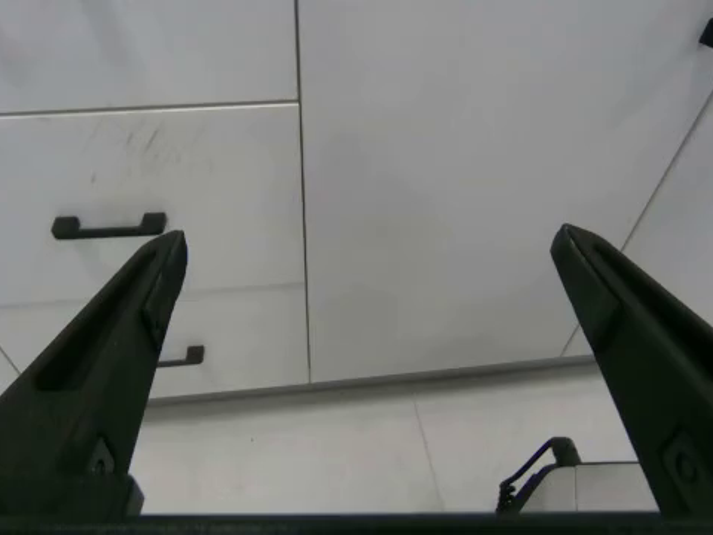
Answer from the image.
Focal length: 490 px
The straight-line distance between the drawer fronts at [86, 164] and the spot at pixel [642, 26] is 494 mm.
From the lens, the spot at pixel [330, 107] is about 421 mm away.
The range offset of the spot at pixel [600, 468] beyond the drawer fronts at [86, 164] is 90 mm.
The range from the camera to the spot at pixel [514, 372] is 853 mm.
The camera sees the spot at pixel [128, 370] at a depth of 91 mm.
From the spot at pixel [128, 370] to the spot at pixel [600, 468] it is 548 mm.
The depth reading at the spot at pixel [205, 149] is 426 mm.
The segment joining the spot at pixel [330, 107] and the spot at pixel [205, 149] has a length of 116 mm.
